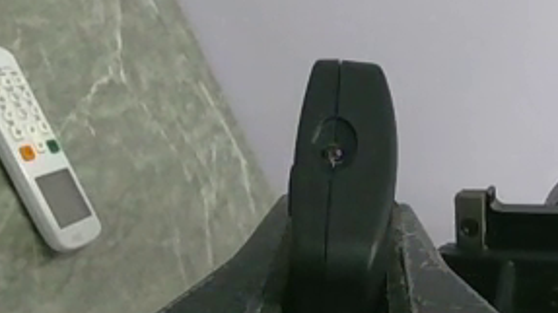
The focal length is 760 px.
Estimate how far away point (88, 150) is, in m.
0.58
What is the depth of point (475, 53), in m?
0.82
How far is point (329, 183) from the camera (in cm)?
9.5
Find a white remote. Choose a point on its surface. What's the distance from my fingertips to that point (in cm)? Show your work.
Where the fingertips would meet: at (354, 216), depth ≈ 14.9 cm
White remote: at (8, 111), depth ≈ 48.2 cm
Ahead = object depth - fingertip depth = 48.2 - 14.9 = 33.3 cm
Right of the fingertips ≈ -23.3 cm
Down from the fingertips ≈ -2.6 cm
Distance = √(ahead² + right² + down²) = √(33.3² + (-23.3)² + (-2.6)²) = 40.7 cm
